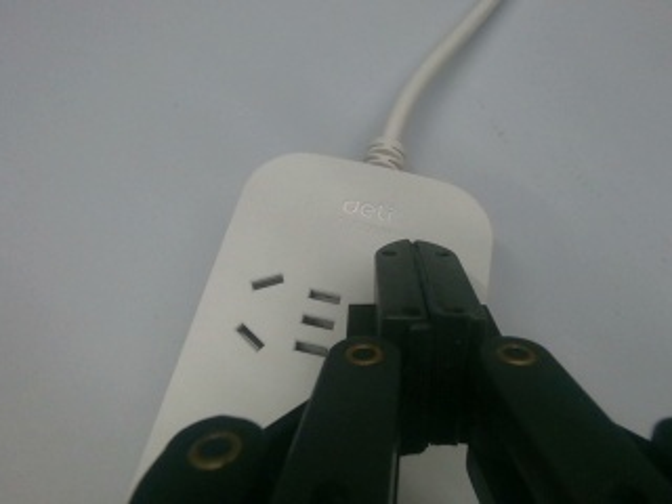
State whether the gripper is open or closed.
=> Closed
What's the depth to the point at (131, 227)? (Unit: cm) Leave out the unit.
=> 15.4
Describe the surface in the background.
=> A plain, pale grey surface
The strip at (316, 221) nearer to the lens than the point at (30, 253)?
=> yes
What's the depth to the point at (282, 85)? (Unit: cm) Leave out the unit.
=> 18.1
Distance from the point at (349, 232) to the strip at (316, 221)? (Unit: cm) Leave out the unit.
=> 0.9
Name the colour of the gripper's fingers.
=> Black
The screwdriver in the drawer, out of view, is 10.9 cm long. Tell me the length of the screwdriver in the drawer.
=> The screwdriver in the drawer is 10.9 cm long.
